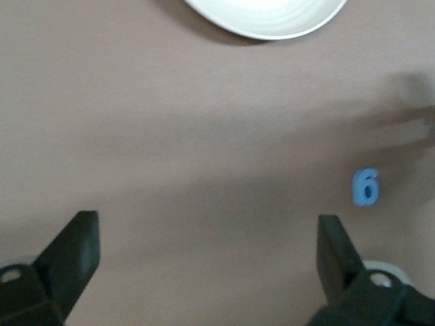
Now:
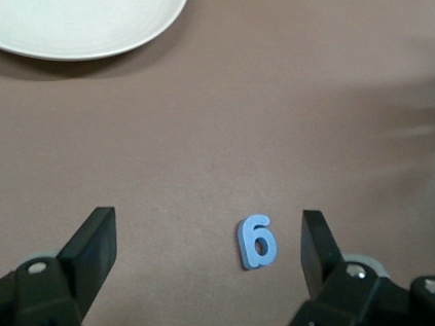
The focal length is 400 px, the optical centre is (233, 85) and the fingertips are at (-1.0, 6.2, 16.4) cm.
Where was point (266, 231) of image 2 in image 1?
[373, 182]
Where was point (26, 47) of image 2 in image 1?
[225, 18]
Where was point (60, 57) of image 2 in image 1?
[250, 35]
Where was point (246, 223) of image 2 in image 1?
[361, 174]
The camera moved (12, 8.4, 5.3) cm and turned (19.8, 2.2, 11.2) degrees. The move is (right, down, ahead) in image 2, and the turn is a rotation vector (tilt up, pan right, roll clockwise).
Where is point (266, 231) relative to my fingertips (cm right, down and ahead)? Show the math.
In image 1: (373, 182)
Lens distortion: small
With the camera's turn undone = (373, 182) rotated by (-19.8, -2.2, -11.2) degrees = (408, 311)
Parallax in x = 408 - 266 = 142 px
Pixels from centre = 408 - 233 = 175 px
Depth = (focal length * move right - pixels from centre * move ahead) / parallax = (400 * 12 - 175 * 5.3) / 142 = (4800 - 927.5) / 142 = 3872.5 / 142 = 27.3 cm
Right of the camera = (x - centre x) * depth / focal length = (266 - 233) * 27.3 / 400 = 2.3 cm
Down from the camera = (y - centre y) * depth / focal length = (231 - 85) * 27.3 / 400 = 10.0 cm
From the fingertips = (right, down, depth) - fingertips = (2.3, 10.0, 27.3) - (-1.0, 6.2, 16.4) = (3.3, 3.8, 10.9) cm
Between the fingers? no
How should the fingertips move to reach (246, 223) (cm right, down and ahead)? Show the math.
In image 1: (361, 174)
Lens distortion: small
With the camera's turn undone = (361, 174) rotated by (-19.8, -2.2, -11.2) degrees = (392, 304)
Parallax in x = 392 - 246 = 146 px
Pixels from centre = 392 - 233 = 159 px
Depth = (focal length * move right - pixels from centre * move ahead) / parallax = (400 * 12 - 159 * 5.3) / 146 = (4800 - 842.7) / 146 = 3957.3 / 146 = 27.1 cm
Right of the camera = (x - centre x) * depth / focal length = (246 - 233) * 27.1 / 400 = 0.9 cm
Down from the camera = (y - centre y) * depth / focal length = (223 - 85) * 27.1 / 400 = 9.3 cm
From the fingertips = (right, down, depth) - fingertips = (0.9, 9.3, 27.1) - (-1.0, 6.2, 16.4) = (1.9, 3.1, 10.7) cm
Between the fingers? no
